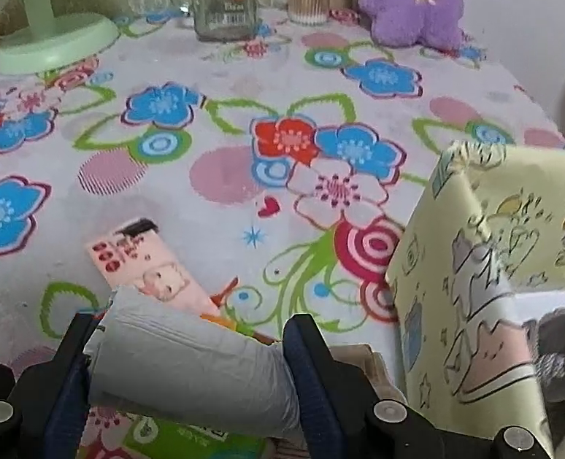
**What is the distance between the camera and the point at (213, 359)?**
10.2 centimeters.

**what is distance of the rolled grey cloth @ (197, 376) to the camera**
9.9 centimeters.

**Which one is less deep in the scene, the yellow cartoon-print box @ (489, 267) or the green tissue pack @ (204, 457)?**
The yellow cartoon-print box.

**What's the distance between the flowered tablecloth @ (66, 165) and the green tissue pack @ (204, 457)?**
25.4 centimeters.

